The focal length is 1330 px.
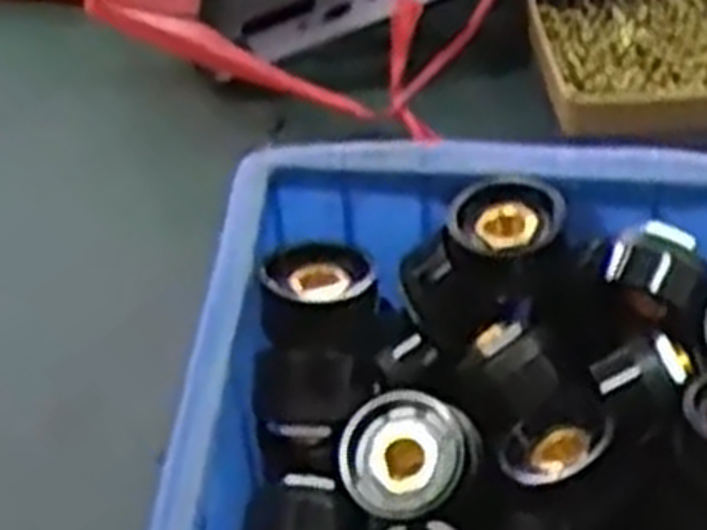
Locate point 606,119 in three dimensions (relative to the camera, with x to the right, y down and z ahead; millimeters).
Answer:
(103, -59, 532)

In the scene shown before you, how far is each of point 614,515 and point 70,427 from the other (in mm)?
210

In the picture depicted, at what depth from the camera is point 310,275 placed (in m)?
0.43

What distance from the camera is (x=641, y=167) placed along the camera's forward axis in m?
0.44

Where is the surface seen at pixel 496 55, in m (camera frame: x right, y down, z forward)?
(0.067, -0.098, 0.616)

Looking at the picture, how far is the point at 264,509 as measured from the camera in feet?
1.35

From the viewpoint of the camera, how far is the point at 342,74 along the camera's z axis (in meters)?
0.60

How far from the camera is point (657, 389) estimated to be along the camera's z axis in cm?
41.1

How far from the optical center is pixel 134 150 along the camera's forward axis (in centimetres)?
62.0

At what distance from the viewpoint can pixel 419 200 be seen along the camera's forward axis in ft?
1.48

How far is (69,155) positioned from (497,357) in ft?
0.90

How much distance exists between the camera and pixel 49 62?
633 mm

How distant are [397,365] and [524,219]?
67mm

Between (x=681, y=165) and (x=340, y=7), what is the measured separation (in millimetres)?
209

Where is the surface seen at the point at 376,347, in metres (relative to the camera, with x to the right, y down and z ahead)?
(0.008, 0.028, 0.450)

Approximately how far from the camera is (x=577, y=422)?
1.372ft
